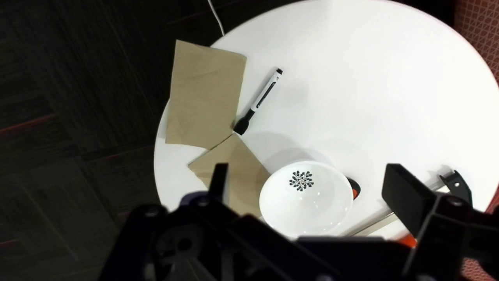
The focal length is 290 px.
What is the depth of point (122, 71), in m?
1.085
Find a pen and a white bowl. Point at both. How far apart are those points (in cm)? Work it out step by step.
Pen: at (243, 123), depth ~ 44.5 cm
White bowl: at (305, 199), depth ~ 50.1 cm
Offset across the image ~ 16.8 cm
Depth offset = 50.1 - 44.5 = 5.6 cm
Total distance = sqrt(offset across the image**2 + depth offset**2) = sqrt(16.8**2 + 5.6**2) = 17.7 cm
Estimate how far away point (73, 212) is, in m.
1.369
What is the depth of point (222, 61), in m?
0.414
